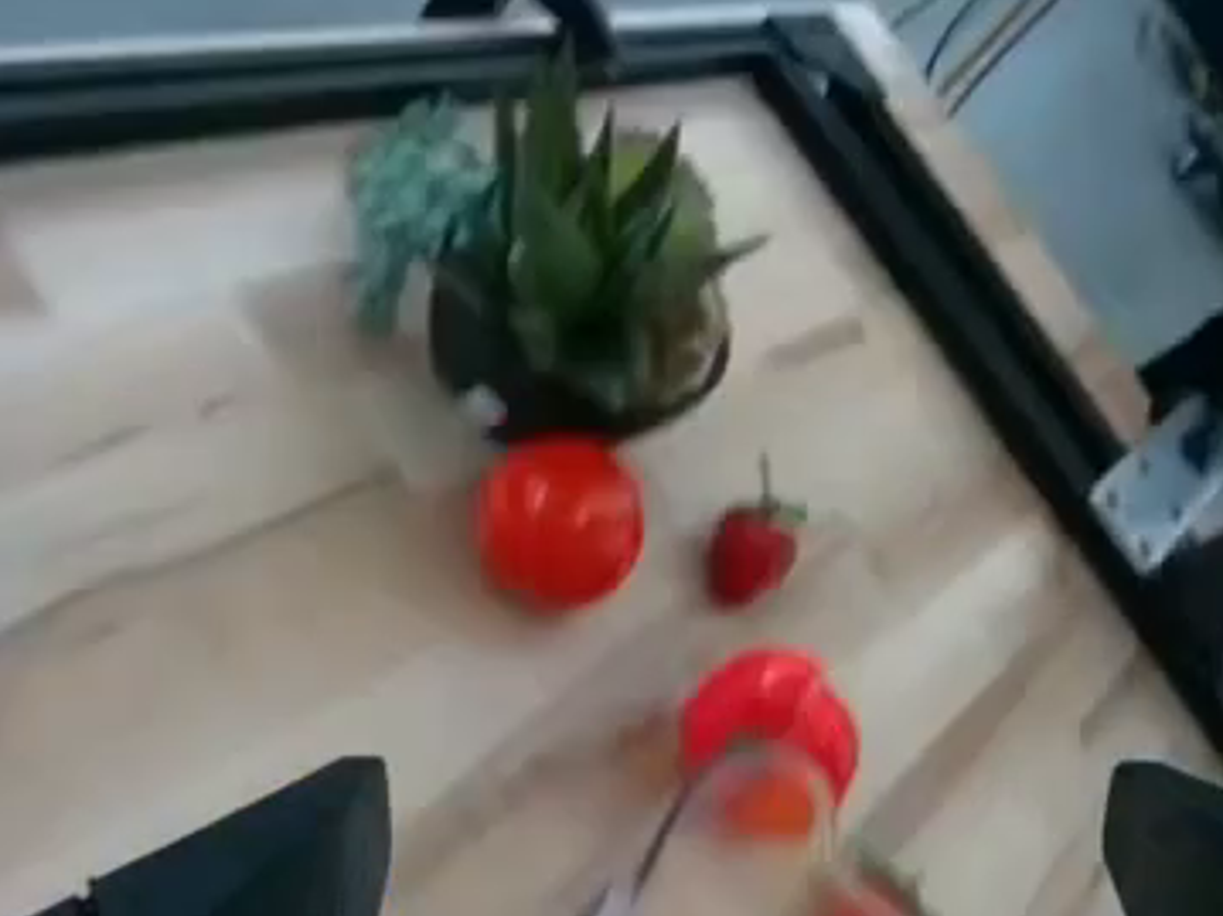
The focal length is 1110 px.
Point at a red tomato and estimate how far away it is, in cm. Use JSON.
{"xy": [556, 495], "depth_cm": 33.5}
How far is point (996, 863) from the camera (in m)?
0.44
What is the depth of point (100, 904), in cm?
7.3
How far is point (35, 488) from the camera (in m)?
0.29
